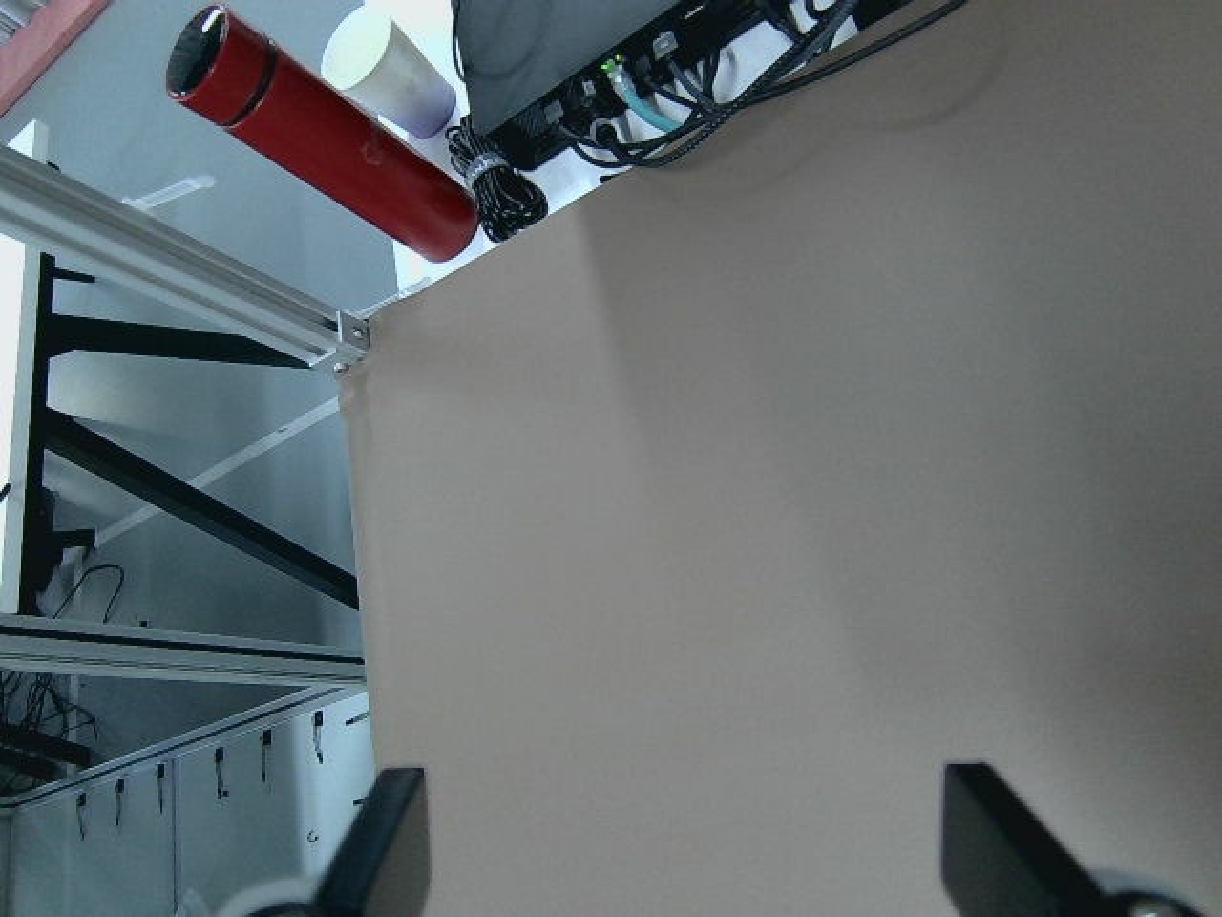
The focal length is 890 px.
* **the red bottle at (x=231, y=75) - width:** 0.06m
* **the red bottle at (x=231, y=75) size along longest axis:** 0.23m
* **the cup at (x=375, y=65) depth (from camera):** 0.67m
